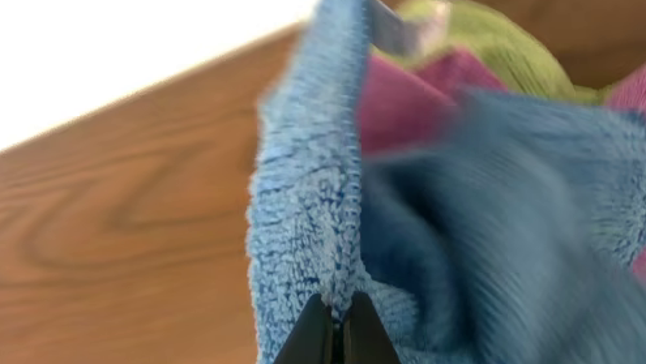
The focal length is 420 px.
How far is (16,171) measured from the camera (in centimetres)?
42.4

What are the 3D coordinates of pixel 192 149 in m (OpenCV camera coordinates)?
(-0.102, -0.026, 0.336)

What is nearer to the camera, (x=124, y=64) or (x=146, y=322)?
(x=146, y=322)

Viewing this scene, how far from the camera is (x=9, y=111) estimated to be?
403 mm

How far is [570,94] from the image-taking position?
0.741 feet

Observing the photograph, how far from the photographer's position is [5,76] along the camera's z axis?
376 mm

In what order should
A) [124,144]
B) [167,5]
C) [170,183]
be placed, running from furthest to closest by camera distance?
[124,144] → [170,183] → [167,5]

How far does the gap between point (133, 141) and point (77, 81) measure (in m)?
0.073

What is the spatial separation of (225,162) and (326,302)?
24.8cm

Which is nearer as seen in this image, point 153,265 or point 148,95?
point 153,265

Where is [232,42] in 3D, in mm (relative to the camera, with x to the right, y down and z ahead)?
(-70, -110, 331)

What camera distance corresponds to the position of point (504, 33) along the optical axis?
0.775ft

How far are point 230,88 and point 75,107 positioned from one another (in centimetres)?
17.1

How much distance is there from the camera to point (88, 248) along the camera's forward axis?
14.30 inches

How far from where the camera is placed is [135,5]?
31.8 cm

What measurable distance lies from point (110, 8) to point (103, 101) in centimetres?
9.4

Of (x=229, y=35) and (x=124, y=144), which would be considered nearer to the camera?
(x=229, y=35)

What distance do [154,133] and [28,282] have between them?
181 millimetres

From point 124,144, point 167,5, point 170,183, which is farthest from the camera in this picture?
point 124,144

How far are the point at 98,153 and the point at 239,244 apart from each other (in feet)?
0.573

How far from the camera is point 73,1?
0.322 meters

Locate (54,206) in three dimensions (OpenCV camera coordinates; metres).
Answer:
(-0.244, 0.022, 0.391)

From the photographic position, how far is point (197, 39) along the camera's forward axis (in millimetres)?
331
